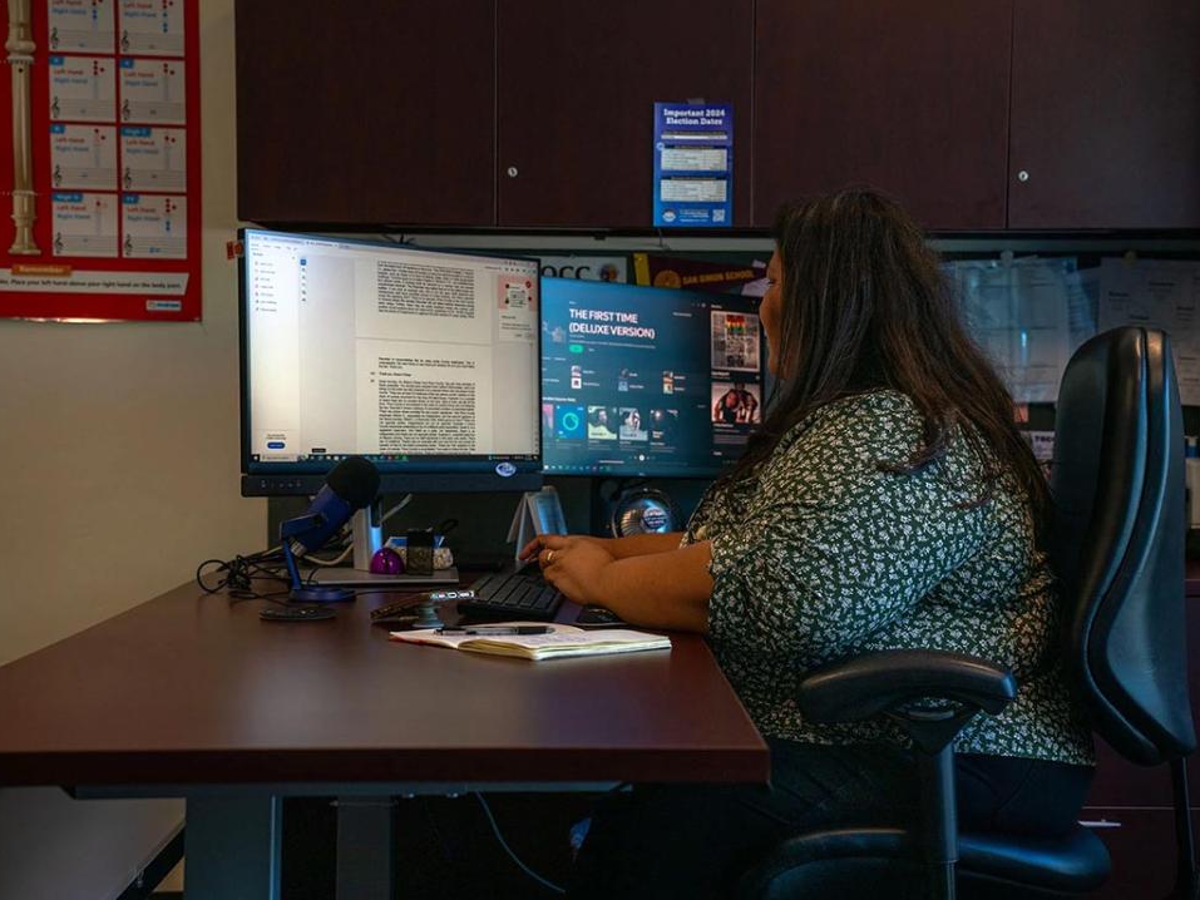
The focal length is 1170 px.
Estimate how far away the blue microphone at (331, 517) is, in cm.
151.1
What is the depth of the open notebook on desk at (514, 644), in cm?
119.0
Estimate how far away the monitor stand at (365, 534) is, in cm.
179.6
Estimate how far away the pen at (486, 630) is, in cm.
127.0
